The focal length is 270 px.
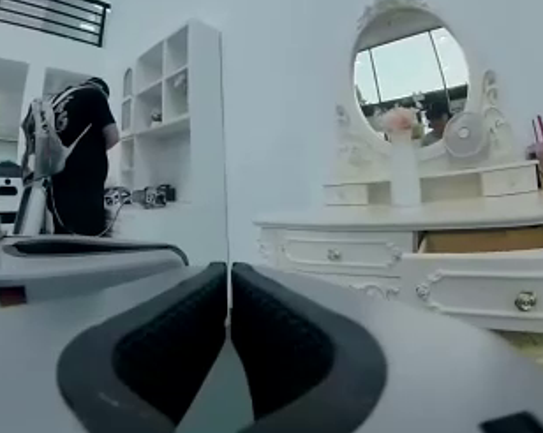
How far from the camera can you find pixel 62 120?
1.055 m

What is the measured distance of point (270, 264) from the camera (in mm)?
886

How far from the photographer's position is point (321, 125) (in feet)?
3.779

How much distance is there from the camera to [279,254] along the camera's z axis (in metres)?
0.858

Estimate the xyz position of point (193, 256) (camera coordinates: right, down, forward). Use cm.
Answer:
(-41.9, 22.8, 145.5)

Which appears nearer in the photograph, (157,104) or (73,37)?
(157,104)

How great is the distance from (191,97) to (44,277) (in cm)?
143.9

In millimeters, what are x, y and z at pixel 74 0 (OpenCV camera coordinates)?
(-2721, -2835, 2217)

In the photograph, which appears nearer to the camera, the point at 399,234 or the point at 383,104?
the point at 399,234

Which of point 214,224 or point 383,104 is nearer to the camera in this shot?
point 383,104

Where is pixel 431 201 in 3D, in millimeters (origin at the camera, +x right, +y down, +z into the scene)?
(522, -25, 844)

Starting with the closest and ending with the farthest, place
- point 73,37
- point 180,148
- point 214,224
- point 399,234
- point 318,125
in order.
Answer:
point 399,234 → point 318,125 → point 214,224 → point 180,148 → point 73,37

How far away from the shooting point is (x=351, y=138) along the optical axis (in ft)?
3.495

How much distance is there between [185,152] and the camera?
169.7 centimetres

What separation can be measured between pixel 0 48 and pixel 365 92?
3703 mm

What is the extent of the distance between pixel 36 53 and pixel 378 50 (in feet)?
11.675

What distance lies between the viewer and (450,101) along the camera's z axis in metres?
0.859

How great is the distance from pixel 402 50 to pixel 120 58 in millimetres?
2823

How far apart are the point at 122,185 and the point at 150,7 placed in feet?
5.901

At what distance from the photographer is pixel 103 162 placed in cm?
125.8

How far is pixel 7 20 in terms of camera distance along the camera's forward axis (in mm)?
1624

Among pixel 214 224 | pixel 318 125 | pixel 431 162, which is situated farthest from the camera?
pixel 214 224

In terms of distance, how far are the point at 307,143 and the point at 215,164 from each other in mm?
566
